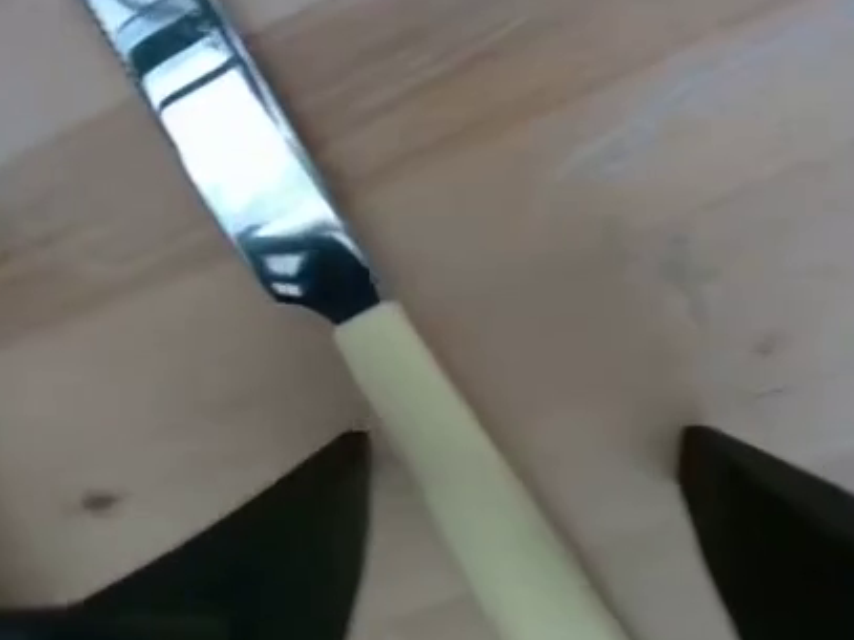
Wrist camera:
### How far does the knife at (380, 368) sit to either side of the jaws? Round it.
Left 2 cm.

